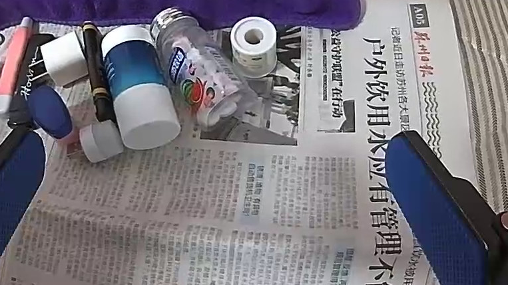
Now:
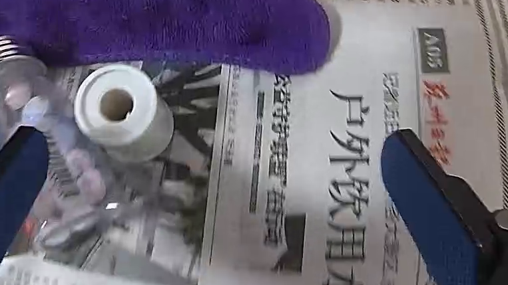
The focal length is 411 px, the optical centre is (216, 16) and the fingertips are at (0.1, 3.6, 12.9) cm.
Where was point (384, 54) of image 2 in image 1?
[391, 18]
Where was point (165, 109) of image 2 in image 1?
[275, 45]
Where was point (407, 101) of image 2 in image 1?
[406, 42]
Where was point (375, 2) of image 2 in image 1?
out of view
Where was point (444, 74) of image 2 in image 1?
[426, 27]
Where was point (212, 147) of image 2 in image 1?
[299, 67]
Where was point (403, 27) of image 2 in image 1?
[401, 4]
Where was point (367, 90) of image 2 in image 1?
[382, 36]
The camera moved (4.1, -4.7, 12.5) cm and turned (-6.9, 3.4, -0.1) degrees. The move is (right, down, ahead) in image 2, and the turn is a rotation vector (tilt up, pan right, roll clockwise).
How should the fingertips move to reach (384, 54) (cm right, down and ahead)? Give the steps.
In image 1: (391, 18)
Lens distortion: significant, but it mostly cancels in the depth
With the camera's turn undone = (391, 18) rotated by (6.9, -3.4, 0.1) degrees = (364, -31)
Disparity in y = -31 - 54 = -85 px
Pixels from centre = -31 - 16 = -47 px
Depth = (focal length × move down - pixels from centre × move ahead) / disparity = (411 × (-4.7) - (-47) × 12.5) / (-85) = (-1931.7 - (-587.5)) / (-85) = -1344.2 / (-85) = 15.8 cm
Right of the camera ≈ 6.9 cm
Down from the camera ≈ 1.6 cm
Offset = (right, down, depth) - fingertips = (6.9, 1.6, 15.8) - (0.1, 3.6, 12.9) = (6.8, -2.0, 2.9) cm
Would closing now pinch that exact spot? no
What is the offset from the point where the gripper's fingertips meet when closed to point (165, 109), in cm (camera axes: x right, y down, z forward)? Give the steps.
In image 1: (275, 45)
Lens distortion: small
With the camera's turn undone = (275, 45) rotated by (6.9, -3.4, 0.1) degrees = (250, -5)
Disparity in y = -5 - 109 = -114 px
Pixels from centre = -5 - 16 = -21 px
Depth = (focal length × move down - pixels from centre × move ahead) / disparity = (411 × (-4.7) - (-21) × 12.5) / (-114) = (-1931.7 - (-262.5)) / (-114) = -1669.2 / (-114) = 14.6 cm
Right of the camera = (x - centre x) × depth / focal length = (165 - 216) × 14.6 / 411 = -1.8 cm
Down from the camera = (y - centre y) × depth / focal length = (109 - 16) × 14.6 / 411 = 3.3 cm
Offset = (right, down, depth) - fingertips = (-1.8, 3.3, 14.6) - (0.1, 3.6, 12.9) = (-1.9, -0.3, 1.7) cm
Would closing now pinch that exact spot? no
